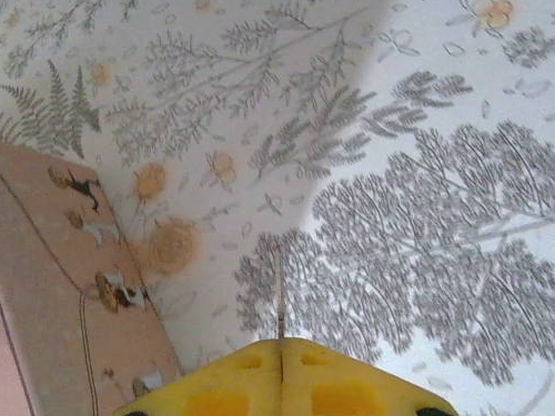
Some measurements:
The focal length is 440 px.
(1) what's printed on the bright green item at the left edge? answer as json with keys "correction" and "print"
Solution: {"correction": "the item at the left edge is pink, not bright green", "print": "small animal figures that look like cats"}
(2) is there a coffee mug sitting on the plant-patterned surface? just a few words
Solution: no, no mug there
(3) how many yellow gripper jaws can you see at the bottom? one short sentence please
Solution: there are two yellow gripper jaws.
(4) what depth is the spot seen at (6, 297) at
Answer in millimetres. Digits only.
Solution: 152
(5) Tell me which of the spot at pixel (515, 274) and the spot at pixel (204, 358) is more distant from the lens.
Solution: spot at pixel (204, 358)
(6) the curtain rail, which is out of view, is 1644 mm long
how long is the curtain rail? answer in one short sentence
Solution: the curtain rail is 1644 mm long.
